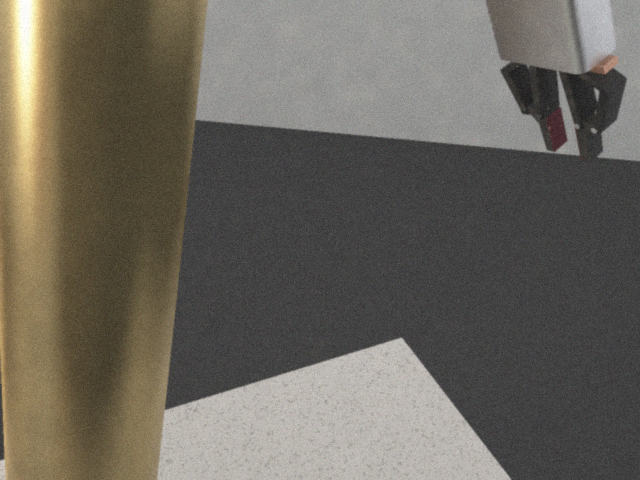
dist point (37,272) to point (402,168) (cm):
269
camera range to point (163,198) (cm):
28
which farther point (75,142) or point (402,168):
point (402,168)
